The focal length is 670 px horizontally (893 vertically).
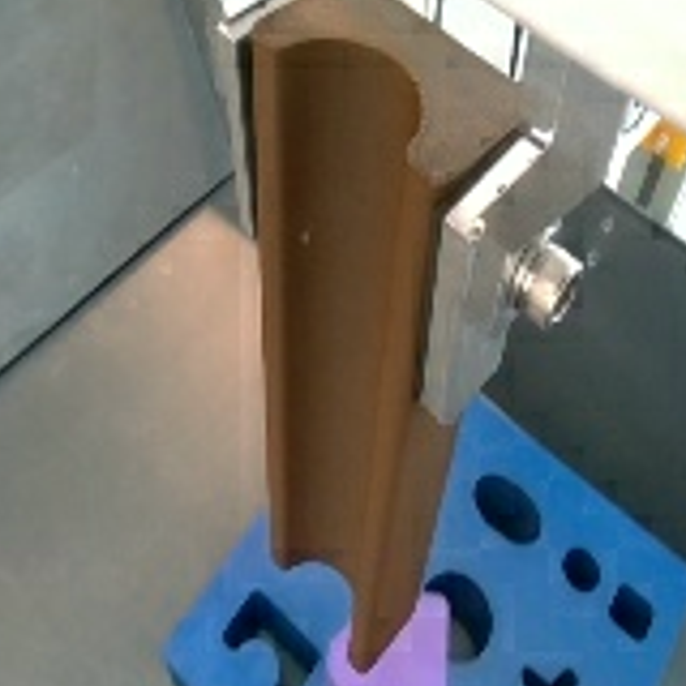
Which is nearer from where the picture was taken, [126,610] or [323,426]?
[323,426]

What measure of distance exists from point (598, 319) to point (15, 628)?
411 millimetres

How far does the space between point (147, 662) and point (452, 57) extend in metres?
0.374

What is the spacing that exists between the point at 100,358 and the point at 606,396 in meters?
0.378

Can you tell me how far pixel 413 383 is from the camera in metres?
0.136

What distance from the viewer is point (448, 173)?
0.108 meters

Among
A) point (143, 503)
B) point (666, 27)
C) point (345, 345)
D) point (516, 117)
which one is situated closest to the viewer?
point (666, 27)

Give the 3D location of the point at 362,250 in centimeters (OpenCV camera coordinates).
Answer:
(0.4, -1.5, 14.9)

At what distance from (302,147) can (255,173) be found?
13 millimetres

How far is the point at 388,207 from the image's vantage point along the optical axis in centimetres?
14.0

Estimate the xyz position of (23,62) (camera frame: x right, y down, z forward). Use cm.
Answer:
(-25.3, -16.7, 53.6)

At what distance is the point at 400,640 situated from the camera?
27.1 centimetres

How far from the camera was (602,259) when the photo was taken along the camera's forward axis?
0.433m

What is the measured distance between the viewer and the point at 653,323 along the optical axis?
1.383ft

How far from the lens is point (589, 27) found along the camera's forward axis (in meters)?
0.077

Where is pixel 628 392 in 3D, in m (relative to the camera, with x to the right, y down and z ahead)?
(0.189, 0.025, 0.446)

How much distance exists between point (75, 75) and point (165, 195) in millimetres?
100

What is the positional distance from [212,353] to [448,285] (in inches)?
17.20

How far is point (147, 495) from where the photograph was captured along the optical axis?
46.9 cm

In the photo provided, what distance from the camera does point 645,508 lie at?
0.461 m

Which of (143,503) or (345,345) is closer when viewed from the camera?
(345,345)

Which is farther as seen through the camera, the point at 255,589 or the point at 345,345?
the point at 255,589

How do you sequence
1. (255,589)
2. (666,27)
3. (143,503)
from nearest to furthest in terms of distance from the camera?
(666,27) → (255,589) → (143,503)
